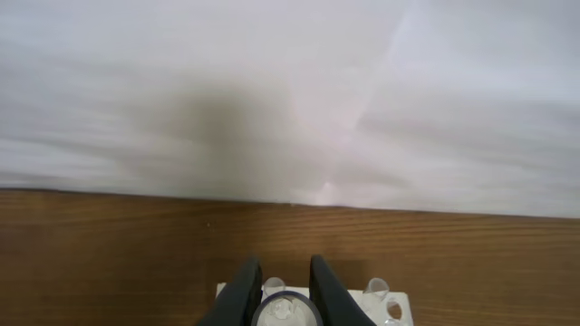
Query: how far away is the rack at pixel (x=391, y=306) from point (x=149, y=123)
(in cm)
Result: 29.5
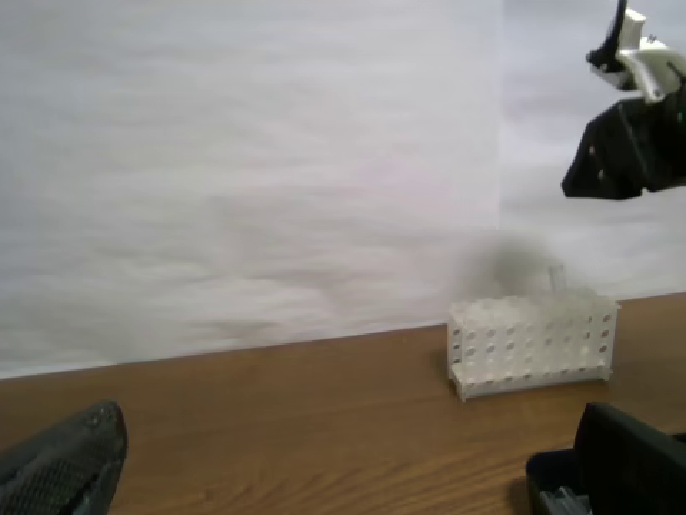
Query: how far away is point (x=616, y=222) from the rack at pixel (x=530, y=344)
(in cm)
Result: 29.6
